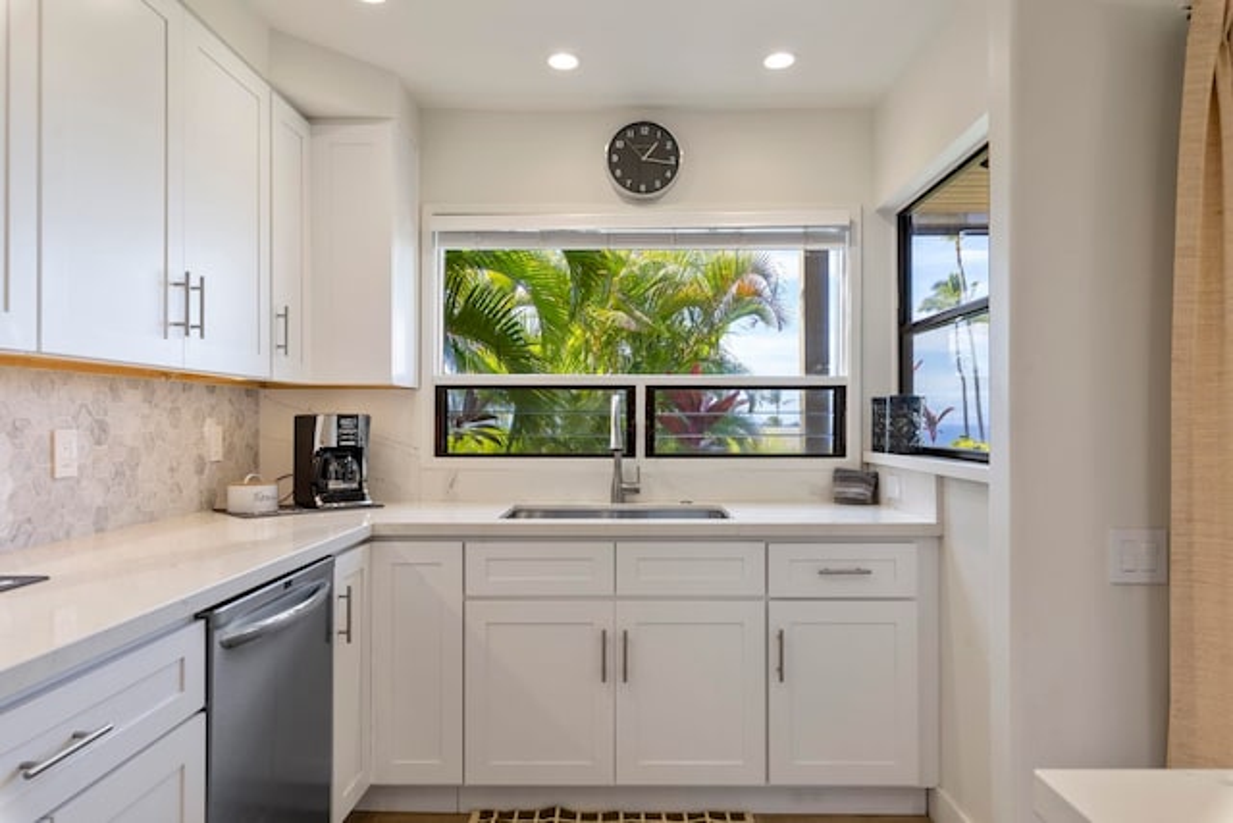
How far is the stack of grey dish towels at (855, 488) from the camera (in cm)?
272.1
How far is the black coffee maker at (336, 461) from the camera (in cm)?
253.5
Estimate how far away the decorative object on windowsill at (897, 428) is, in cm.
255.7
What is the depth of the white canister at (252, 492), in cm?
232.8
